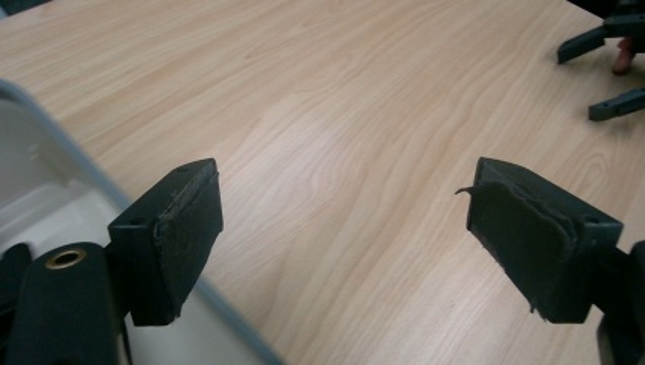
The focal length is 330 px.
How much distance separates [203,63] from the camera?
1.002ft

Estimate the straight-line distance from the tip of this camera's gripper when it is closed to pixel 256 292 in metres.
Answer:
0.132

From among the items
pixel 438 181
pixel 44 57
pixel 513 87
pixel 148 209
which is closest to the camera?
pixel 148 209

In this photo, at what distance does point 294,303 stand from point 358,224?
7.2 cm

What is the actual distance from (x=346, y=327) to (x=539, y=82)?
0.316 metres

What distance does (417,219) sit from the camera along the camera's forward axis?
24.9 cm

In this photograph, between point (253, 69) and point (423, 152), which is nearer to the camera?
point (423, 152)

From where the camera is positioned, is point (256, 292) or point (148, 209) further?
point (256, 292)

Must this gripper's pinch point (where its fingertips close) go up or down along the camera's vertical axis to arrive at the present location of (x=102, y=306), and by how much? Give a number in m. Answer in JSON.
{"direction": "down", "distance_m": 0.019}

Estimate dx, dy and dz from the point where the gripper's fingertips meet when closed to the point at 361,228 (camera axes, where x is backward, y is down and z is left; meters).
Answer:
(-0.129, 0.032, -0.018)

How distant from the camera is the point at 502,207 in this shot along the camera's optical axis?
0.279 ft

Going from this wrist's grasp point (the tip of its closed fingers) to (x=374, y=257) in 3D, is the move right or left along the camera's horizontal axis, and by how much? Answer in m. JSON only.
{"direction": "right", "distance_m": 0.027}

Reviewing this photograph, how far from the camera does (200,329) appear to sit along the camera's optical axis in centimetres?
19.6

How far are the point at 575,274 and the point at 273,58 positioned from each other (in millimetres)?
303

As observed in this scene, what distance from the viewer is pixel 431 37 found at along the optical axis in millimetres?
359

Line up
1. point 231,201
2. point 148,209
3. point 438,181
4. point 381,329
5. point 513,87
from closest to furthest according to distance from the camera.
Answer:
point 148,209
point 381,329
point 231,201
point 438,181
point 513,87

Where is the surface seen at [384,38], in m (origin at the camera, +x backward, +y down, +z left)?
(-0.349, -0.153, -0.065)

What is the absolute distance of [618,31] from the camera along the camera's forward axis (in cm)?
31.9

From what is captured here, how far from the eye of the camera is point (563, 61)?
35.3 centimetres

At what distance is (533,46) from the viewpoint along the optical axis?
0.369 m

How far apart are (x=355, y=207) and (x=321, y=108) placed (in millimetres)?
98

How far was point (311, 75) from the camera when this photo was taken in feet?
1.022

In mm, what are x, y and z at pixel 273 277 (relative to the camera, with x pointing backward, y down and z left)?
(-217, 62, 33)

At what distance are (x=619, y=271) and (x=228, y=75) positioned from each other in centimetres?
30.1

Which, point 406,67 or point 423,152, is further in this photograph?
point 406,67

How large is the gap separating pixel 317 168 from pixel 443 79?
0.549ft

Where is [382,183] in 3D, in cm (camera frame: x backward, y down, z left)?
(-26.1, 0.0, -4.7)
